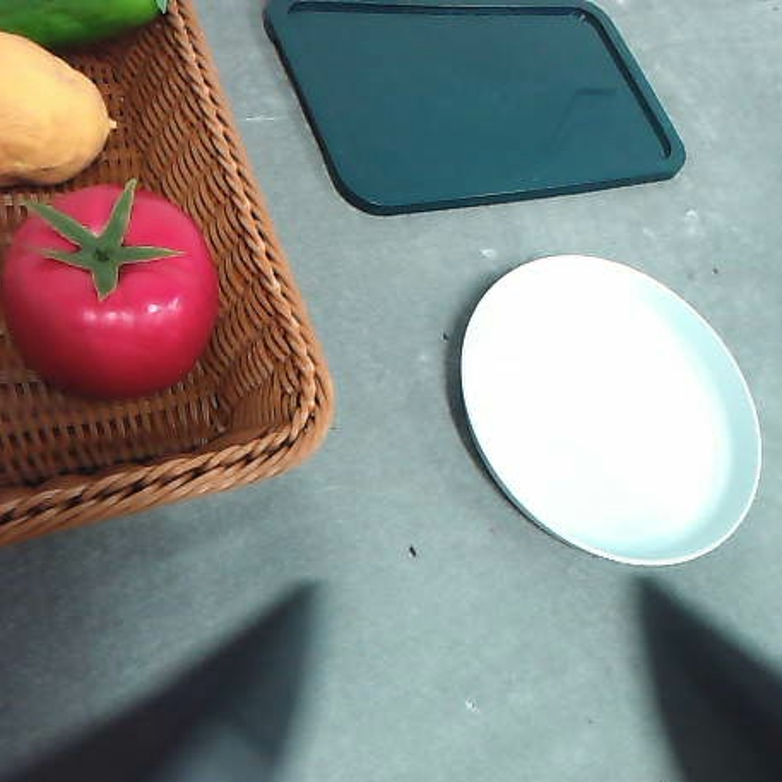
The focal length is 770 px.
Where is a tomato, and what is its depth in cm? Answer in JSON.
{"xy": [110, 313], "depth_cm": 27.7}
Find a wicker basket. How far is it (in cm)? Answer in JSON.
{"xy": [269, 368], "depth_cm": 32.4}
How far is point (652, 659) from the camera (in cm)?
11.0
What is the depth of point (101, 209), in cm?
29.2
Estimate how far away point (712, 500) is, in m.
0.44
